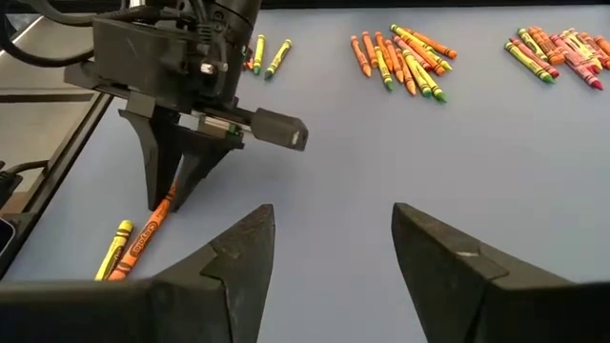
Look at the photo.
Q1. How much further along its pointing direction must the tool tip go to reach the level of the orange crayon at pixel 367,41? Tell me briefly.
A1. Something like 35.2 cm.

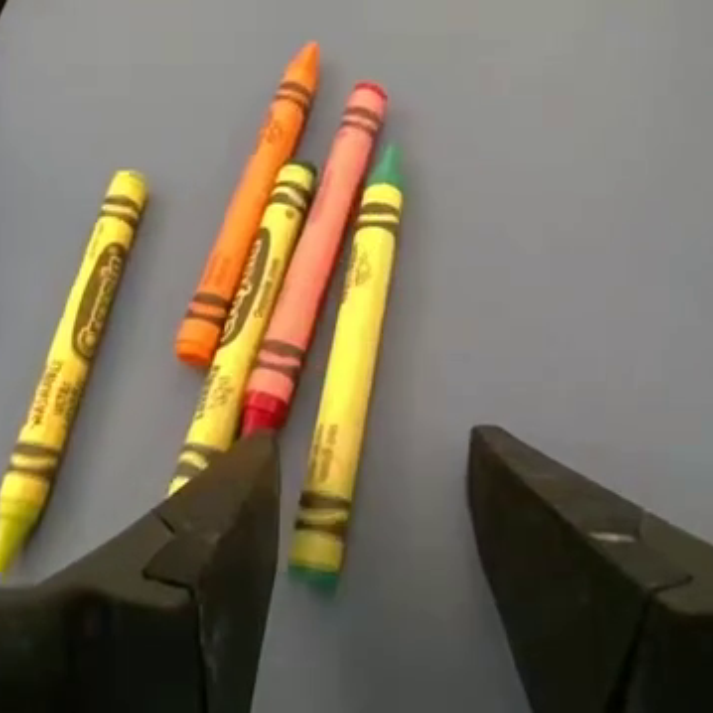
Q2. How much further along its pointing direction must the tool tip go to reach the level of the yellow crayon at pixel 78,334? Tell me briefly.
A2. Something like 3.2 cm.

